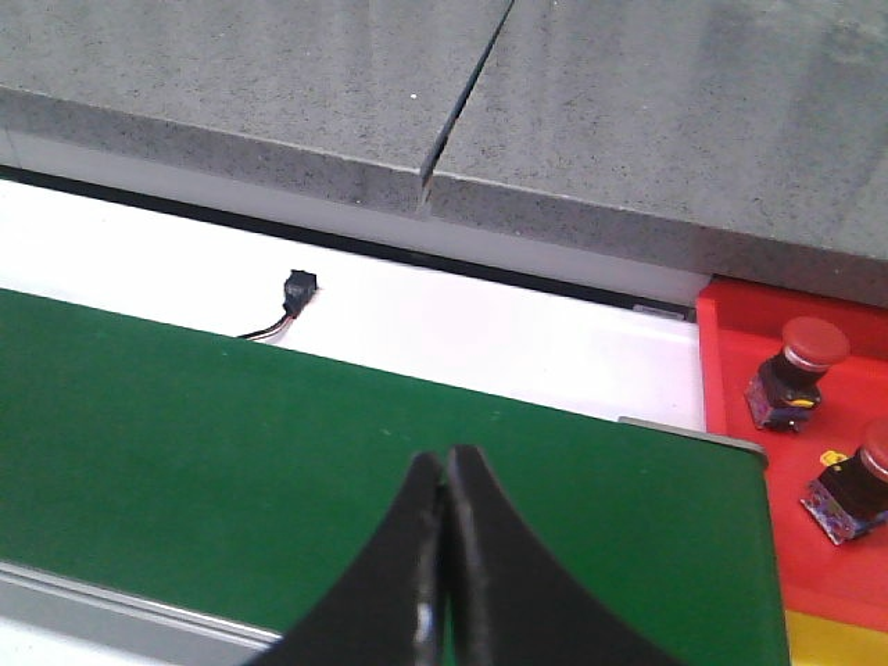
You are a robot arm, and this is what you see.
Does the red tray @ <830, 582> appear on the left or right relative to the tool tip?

right

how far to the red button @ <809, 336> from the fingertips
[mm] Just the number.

372

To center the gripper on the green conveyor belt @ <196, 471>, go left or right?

left

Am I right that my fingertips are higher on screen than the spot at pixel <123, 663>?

yes

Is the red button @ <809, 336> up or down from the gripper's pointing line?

down

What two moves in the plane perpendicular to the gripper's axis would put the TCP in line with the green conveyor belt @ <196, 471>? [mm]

left: 121; down: 114

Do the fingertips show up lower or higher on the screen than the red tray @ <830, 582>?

higher

